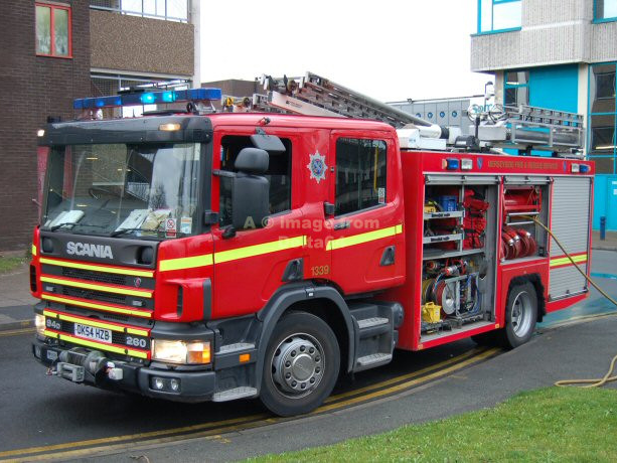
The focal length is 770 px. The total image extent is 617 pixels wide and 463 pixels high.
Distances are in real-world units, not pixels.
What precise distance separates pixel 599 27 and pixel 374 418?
94.8 ft

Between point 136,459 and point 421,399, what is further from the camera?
point 421,399

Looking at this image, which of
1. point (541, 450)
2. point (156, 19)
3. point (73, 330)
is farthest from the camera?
point (156, 19)

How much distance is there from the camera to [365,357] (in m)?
7.76

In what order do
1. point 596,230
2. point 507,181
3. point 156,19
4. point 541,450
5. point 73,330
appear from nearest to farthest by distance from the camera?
1. point 541,450
2. point 73,330
3. point 507,181
4. point 156,19
5. point 596,230

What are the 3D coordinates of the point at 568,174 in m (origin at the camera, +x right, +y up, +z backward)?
(3.74, 0.82, -11.05)

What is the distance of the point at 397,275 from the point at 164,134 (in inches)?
118

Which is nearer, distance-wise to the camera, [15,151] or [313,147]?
[313,147]

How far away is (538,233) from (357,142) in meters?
4.21

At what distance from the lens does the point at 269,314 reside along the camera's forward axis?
665 cm

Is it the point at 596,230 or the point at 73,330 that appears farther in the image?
the point at 596,230

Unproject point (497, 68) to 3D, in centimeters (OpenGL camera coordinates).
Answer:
(849, 729, -3443)

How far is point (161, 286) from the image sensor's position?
604 cm

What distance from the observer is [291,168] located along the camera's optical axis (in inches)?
272

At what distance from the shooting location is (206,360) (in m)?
6.21

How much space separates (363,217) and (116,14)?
16.9m

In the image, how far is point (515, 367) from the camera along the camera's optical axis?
914 centimetres

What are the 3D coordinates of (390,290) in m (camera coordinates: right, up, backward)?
(0.88, -0.64, -8.31)

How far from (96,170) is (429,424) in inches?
143

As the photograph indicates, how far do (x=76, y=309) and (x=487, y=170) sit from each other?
507cm

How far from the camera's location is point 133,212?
253 inches

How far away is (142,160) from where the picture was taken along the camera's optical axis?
648cm

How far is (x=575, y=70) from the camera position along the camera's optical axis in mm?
32386
